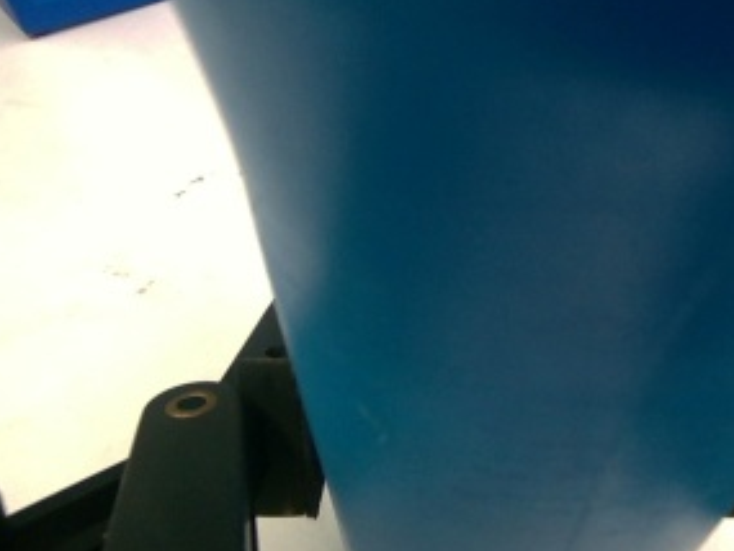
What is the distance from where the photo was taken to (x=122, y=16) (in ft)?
1.193

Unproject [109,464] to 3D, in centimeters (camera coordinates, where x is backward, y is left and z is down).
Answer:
(-17.0, 7.4, 5.5)

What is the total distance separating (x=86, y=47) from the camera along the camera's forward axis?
1.111ft

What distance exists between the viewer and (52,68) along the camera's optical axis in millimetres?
325

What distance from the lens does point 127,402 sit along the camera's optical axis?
18.2 cm

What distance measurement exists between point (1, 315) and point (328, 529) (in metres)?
0.142

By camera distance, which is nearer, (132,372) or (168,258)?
(132,372)

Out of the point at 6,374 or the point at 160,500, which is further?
the point at 6,374

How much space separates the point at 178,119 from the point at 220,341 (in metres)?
0.140

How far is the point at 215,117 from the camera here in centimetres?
28.5

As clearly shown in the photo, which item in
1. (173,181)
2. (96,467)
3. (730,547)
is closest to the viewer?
(730,547)

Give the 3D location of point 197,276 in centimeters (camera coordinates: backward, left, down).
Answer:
(-21.5, 6.2, 0.0)

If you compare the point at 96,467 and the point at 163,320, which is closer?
the point at 96,467

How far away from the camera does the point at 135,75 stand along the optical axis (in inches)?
12.37

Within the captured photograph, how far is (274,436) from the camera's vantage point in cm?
8.2

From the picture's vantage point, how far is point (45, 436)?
0.177 meters

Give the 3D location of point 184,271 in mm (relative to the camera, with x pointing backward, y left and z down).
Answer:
(-218, 68, -1)

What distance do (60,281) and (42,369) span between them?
0.128ft

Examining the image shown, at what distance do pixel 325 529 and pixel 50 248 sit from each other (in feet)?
0.519

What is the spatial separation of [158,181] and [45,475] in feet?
0.426

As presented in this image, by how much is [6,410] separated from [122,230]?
80mm

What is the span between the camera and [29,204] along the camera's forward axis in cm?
24.9

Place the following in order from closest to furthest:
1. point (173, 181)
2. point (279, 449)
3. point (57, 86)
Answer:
point (279, 449), point (173, 181), point (57, 86)
